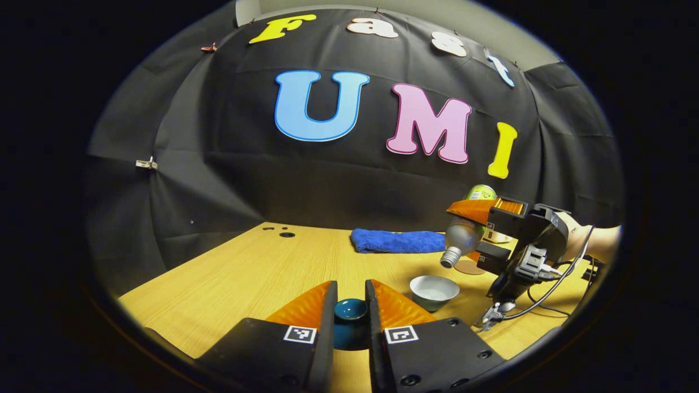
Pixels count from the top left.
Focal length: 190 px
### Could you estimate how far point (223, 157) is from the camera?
53.9cm

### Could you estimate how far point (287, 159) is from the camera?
59.6cm

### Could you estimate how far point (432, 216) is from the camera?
69.5cm

